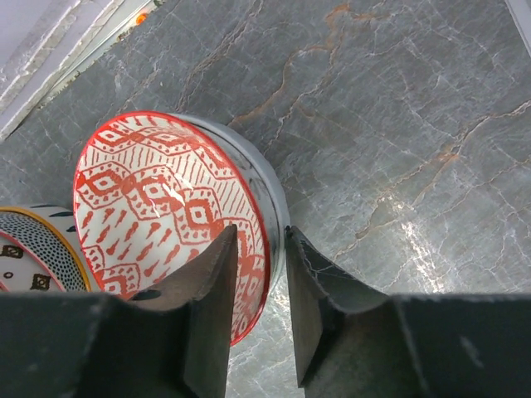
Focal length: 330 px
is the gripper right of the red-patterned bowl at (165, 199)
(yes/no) yes
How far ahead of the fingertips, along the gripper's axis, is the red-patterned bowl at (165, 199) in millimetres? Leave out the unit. 37
